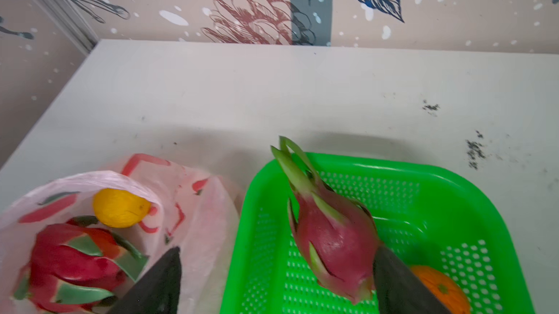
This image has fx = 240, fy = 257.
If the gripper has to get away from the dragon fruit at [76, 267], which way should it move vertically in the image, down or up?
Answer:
up
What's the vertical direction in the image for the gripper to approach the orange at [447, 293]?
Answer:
down
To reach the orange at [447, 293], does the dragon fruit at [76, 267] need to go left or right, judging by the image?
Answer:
right
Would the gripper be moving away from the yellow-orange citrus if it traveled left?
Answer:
no
